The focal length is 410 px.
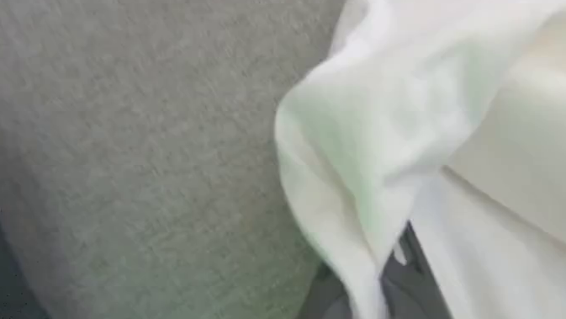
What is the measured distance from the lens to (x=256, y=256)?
0.112 m

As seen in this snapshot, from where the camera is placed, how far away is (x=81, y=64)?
126mm

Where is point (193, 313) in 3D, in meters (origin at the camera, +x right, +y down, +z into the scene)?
(-0.023, 0.040, 0.110)

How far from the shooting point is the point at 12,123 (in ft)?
0.402

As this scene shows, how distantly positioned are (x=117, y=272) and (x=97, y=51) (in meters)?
0.061

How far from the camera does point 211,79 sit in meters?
0.122

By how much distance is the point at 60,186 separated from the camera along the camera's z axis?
0.118 meters

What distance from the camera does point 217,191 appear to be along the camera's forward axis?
0.116 meters

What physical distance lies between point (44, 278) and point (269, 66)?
8.1 centimetres

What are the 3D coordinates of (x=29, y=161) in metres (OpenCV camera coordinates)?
(-0.066, 0.001, 0.120)

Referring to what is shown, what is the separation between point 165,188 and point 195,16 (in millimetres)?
51

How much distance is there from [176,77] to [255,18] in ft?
0.093

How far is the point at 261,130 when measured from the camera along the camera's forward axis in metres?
0.118

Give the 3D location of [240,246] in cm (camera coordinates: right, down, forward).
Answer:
(-1.1, 2.3, 11.2)

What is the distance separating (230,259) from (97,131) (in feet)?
0.163

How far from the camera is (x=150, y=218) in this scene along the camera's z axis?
11.5 cm

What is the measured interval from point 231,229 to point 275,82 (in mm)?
43

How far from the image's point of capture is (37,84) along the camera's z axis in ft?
0.409
